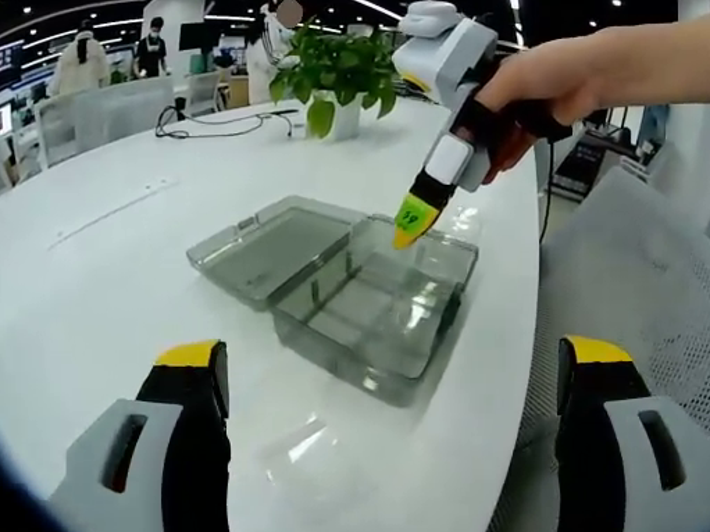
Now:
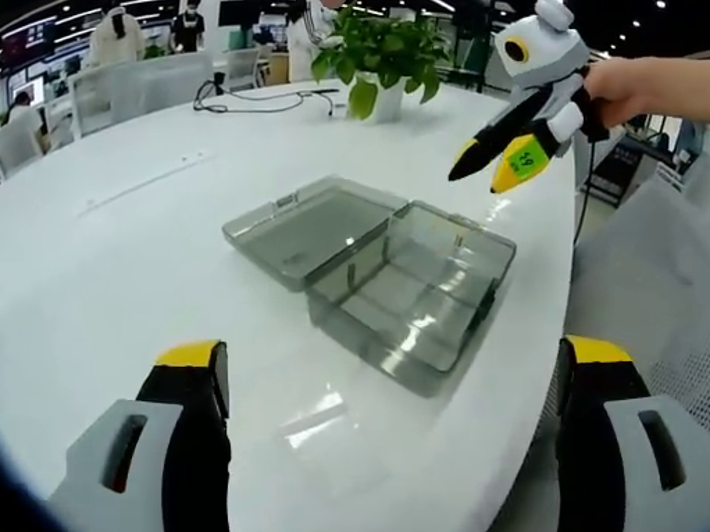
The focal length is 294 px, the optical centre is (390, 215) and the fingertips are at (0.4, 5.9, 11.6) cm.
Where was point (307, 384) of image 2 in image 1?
[280, 403]
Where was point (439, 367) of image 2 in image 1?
[410, 375]
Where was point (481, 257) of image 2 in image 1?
[444, 264]
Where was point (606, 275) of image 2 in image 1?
[576, 271]
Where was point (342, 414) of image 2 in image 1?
[319, 431]
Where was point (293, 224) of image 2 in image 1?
[256, 245]
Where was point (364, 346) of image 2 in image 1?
[333, 361]
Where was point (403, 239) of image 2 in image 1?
[366, 253]
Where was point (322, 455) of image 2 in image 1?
[304, 473]
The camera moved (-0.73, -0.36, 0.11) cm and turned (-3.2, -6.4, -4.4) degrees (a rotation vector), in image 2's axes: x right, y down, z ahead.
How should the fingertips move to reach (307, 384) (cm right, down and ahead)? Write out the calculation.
Match in image 1: (280, 403)
Lens distortion: too large to triangulate
Estimated depth ≈ 16.8 cm
Right of the camera ≈ -5.5 cm
Down from the camera ≈ 11.3 cm
Offset = (right, down, depth) - fingertips = (-5.5, 11.3, 16.8) - (0.4, 5.9, 11.6) = (-5.9, 5.4, 5.2) cm
If I closed now, would that point be between the fingertips? no
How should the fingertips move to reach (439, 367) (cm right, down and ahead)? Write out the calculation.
Match in image 1: (410, 375)
Lens distortion: too large to triangulate
Estimated depth ≈ 14.6 cm
Right of the camera ≈ 2.8 cm
Down from the camera ≈ 8.5 cm
Offset = (right, down, depth) - fingertips = (2.8, 8.5, 14.6) - (0.4, 5.9, 11.6) = (2.4, 2.6, 3.0) cm
If I closed now, would that point be between the fingertips? no
